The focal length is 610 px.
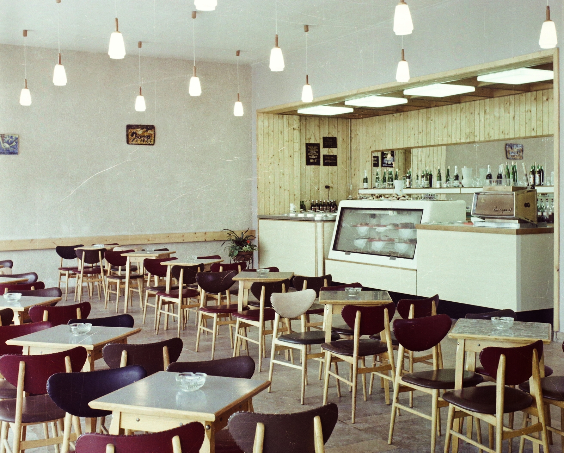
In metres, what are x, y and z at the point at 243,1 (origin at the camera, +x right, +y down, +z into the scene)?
(-0.48, -2.78, 7.58)

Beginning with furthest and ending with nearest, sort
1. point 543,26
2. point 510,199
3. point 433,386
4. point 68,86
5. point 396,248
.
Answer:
point 68,86 → point 396,248 → point 510,199 → point 543,26 → point 433,386

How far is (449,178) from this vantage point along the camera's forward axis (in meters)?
10.2

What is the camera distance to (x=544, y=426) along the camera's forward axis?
10.5ft

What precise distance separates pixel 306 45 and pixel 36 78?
4280 millimetres

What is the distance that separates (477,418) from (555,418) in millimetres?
855

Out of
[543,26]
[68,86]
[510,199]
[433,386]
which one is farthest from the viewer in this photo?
[68,86]

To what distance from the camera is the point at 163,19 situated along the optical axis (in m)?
8.38

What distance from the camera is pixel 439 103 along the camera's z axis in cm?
997

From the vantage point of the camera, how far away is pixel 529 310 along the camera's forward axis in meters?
6.54

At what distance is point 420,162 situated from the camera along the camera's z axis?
1098cm

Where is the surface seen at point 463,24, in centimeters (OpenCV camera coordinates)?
(208, -231, 700)

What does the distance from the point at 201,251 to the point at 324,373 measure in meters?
6.30

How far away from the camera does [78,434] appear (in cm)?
335

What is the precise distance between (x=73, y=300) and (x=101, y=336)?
5734 mm

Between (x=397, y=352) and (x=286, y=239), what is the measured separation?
5.45 meters

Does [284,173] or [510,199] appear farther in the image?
[284,173]

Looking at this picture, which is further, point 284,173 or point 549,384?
point 284,173

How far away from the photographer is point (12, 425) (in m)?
3.40

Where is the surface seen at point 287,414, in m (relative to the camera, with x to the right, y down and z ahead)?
(0.02, 0.69, 2.25)

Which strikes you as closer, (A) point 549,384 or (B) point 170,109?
(A) point 549,384

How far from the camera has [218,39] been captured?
31.0 ft

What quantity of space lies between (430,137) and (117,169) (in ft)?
17.5
